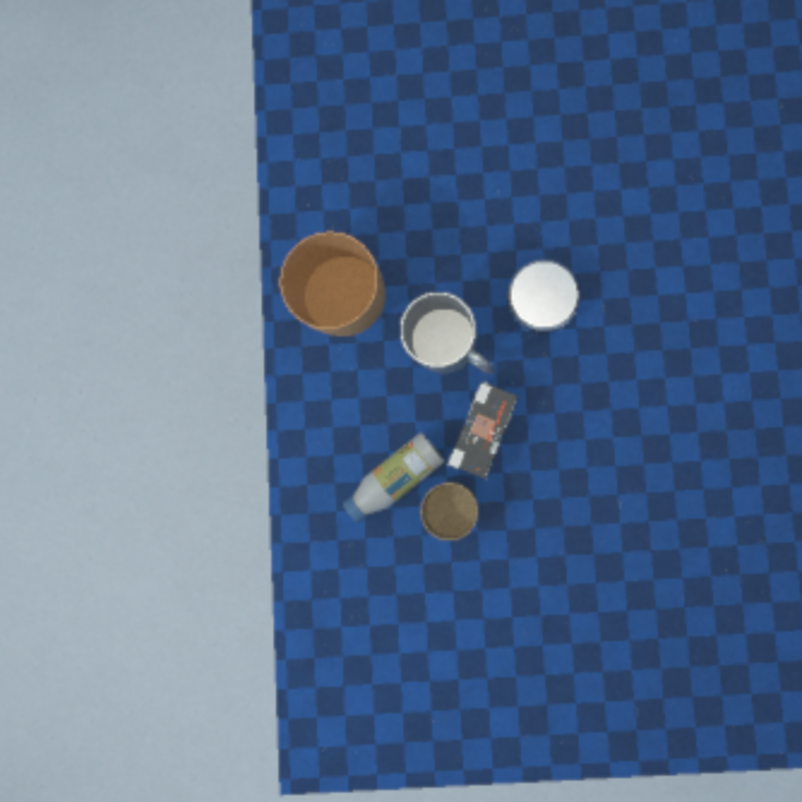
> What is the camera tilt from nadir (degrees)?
7°
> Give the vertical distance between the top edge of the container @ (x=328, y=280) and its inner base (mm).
102 mm
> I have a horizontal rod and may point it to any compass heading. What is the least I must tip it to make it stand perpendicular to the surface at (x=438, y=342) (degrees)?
90°
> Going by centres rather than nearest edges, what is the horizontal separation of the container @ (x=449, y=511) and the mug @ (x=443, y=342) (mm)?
201 mm
